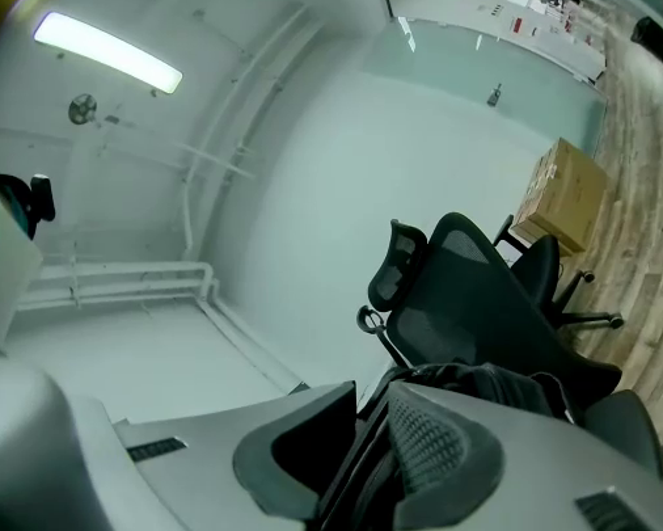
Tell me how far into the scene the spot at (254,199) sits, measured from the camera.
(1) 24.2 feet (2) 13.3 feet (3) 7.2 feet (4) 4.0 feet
3
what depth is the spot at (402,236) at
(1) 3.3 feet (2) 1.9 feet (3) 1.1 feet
2
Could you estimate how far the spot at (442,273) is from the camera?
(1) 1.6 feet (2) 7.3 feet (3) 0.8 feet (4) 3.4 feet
1
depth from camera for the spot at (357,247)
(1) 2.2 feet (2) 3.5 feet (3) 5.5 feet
3
